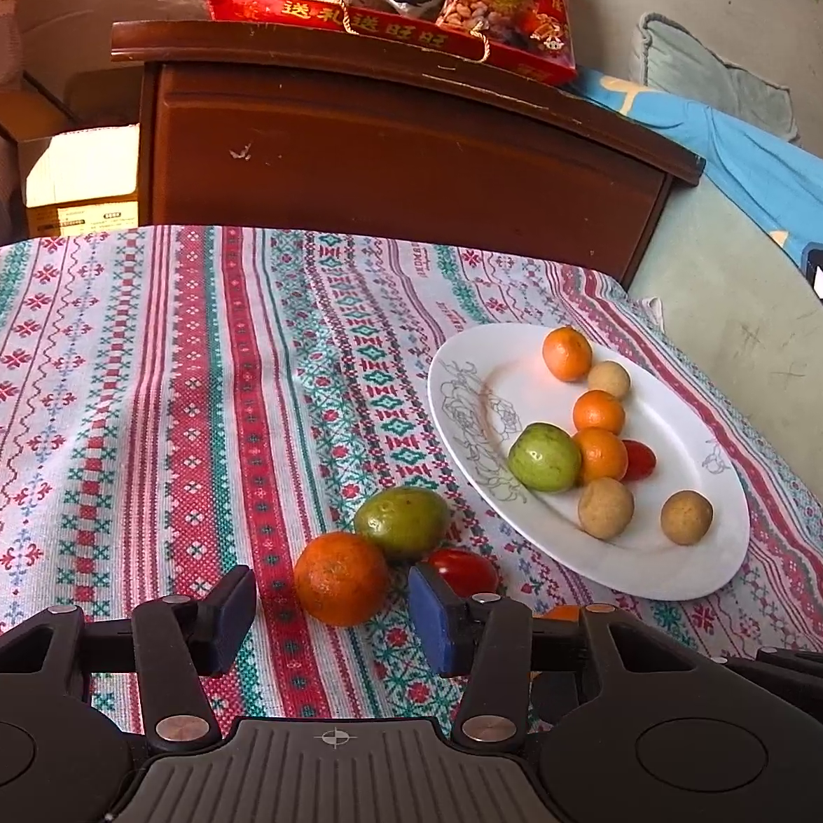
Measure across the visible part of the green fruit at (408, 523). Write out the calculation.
Physical span ≈ 2.9 cm
Edge pixels: (376, 494), (435, 547)
Apparent span = √((435 - 376)² + (547 - 494)²) = 79 px
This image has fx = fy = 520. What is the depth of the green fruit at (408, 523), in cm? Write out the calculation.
Depth = focal length · physical span / apparent span = 520 · 2.9 / 79 = 19.1 cm
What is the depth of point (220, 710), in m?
0.144
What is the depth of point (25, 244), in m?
0.294
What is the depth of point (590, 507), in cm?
20.5
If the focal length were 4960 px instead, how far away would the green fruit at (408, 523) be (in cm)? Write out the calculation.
Depth = focal length · physical span / apparent span = 4960 · 2.9 / 79 = 182.1 cm
